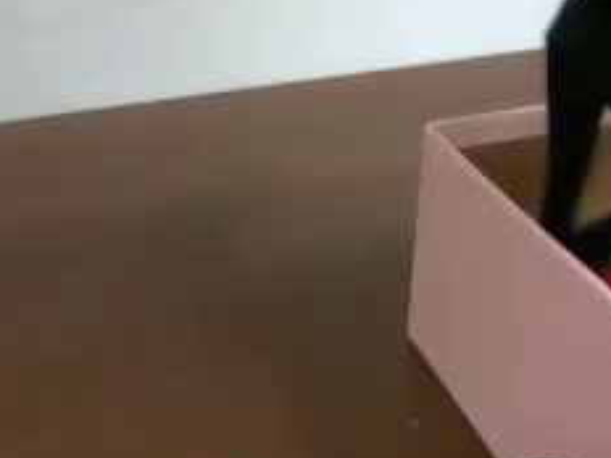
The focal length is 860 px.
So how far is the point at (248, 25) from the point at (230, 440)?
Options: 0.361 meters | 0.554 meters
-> 0.361 meters
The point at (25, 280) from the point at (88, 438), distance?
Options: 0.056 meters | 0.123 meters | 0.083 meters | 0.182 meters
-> 0.123 meters
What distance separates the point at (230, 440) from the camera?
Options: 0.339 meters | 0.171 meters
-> 0.339 meters
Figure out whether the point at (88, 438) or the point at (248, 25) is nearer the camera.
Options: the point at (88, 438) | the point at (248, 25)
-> the point at (88, 438)
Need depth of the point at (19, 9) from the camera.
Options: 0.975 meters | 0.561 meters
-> 0.561 meters
